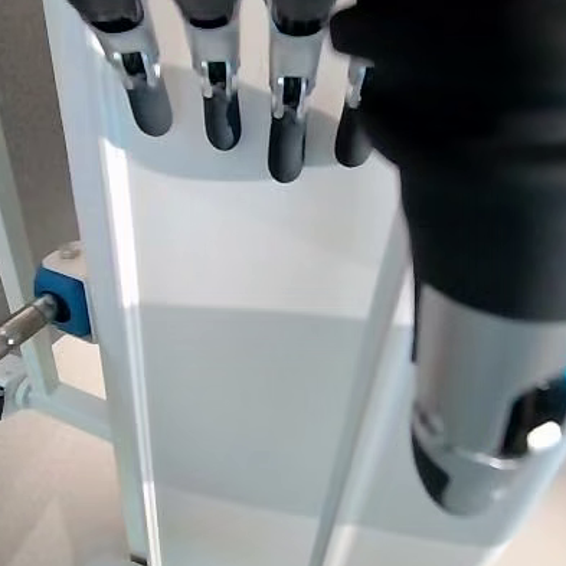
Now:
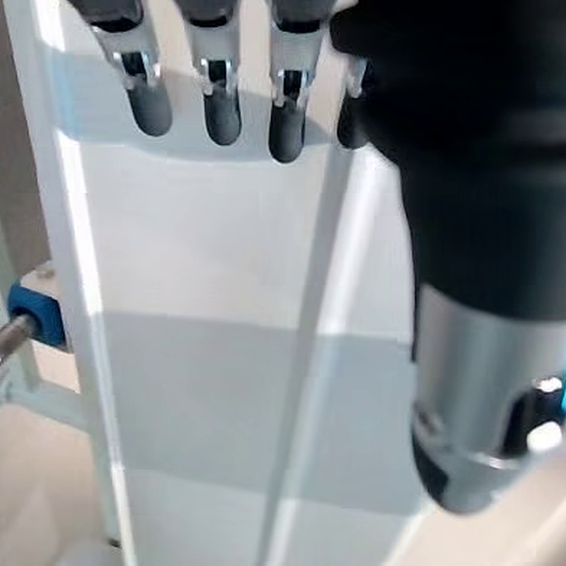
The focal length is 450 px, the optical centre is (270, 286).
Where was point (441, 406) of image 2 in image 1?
on the gripper
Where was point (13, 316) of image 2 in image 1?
[33, 300]
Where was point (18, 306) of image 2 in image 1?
[39, 289]
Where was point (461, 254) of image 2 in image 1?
on the gripper
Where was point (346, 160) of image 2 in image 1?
hidden
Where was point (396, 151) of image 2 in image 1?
on the gripper
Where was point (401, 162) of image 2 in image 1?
on the gripper
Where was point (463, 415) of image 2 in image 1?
on the gripper
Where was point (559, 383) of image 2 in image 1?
on the gripper
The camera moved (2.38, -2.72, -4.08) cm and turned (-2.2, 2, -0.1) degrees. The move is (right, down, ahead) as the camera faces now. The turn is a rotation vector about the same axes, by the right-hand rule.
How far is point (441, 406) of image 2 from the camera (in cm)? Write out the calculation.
Same point in image 1: it moves with the camera, so can't triangulate
Estimated depth ≈ 7.6 cm
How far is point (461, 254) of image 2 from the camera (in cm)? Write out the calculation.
Same point in image 1: it moves with the camera, so can't triangulate
Estimated depth ≈ 6.1 cm
